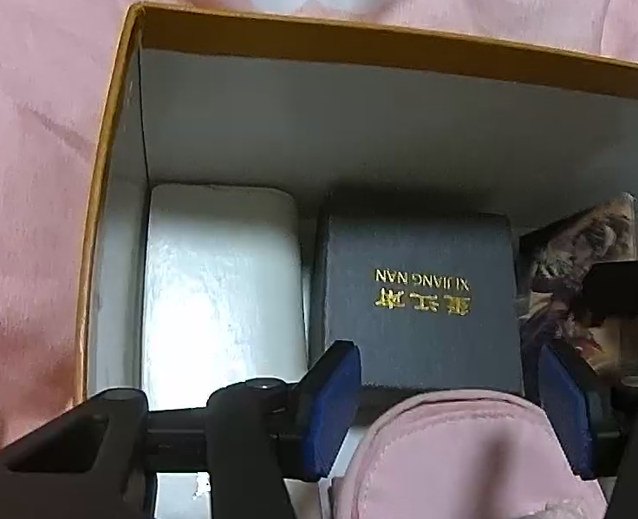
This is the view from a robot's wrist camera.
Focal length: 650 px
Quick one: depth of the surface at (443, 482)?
Maybe 18.0 cm.
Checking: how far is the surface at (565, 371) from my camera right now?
Its depth is about 11.6 cm.
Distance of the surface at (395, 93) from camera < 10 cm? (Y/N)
N.
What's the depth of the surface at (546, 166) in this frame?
About 23.5 cm.
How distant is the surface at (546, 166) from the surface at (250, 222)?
About 11.4 cm, straight-line.
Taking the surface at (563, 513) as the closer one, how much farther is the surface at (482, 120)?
Looks like 3.8 cm.
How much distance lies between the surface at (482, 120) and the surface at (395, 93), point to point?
approx 3.5 cm
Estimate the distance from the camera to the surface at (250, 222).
Roughly 23.2 cm from the viewpoint.
